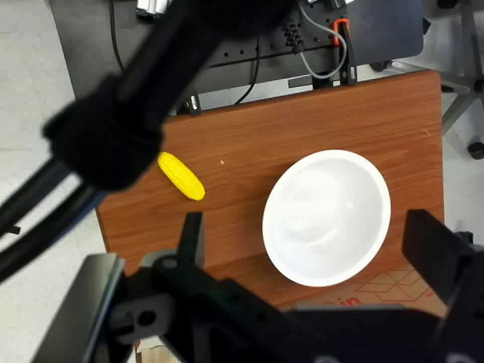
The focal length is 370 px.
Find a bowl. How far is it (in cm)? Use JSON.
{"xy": [322, 222], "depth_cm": 60.7}
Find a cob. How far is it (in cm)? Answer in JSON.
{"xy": [181, 176], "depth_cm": 53.8}
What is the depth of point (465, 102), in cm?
148.3
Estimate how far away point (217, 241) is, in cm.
59.3
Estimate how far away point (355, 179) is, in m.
0.568
